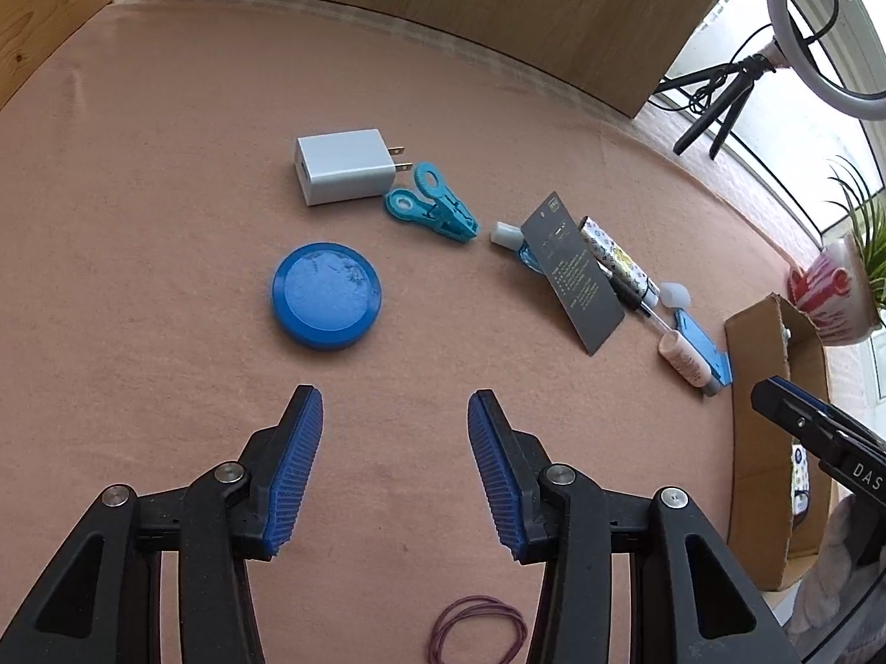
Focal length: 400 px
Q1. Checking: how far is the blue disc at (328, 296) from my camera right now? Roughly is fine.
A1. about 17 cm

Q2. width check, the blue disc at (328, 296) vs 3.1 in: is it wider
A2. no

